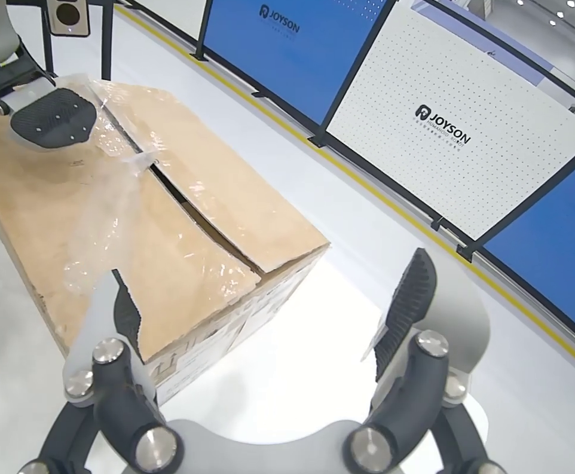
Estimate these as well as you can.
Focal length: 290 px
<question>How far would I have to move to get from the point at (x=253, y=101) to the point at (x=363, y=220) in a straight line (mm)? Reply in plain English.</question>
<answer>Measured in 3D, the distance from the point at (x=253, y=101) to the point at (x=363, y=220) is 1429 mm.</answer>
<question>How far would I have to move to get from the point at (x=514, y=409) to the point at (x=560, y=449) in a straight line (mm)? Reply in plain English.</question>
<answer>Measured in 3D, the distance from the point at (x=514, y=409) to the point at (x=560, y=449) is 304 mm.</answer>
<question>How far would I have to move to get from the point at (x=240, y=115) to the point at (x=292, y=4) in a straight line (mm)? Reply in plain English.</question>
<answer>Measured in 3D, the distance from the point at (x=240, y=115) to the point at (x=292, y=4) is 931 mm.</answer>
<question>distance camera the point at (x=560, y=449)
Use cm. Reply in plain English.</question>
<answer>Along the camera's viewing axis, the point at (x=560, y=449) is 130.7 cm out.</answer>
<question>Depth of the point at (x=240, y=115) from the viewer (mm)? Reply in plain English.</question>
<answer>The depth of the point at (x=240, y=115) is 2201 mm.</answer>
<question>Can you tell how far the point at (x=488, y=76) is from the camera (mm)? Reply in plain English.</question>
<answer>From where the picture was taken, the point at (x=488, y=76) is about 1760 mm away.</answer>
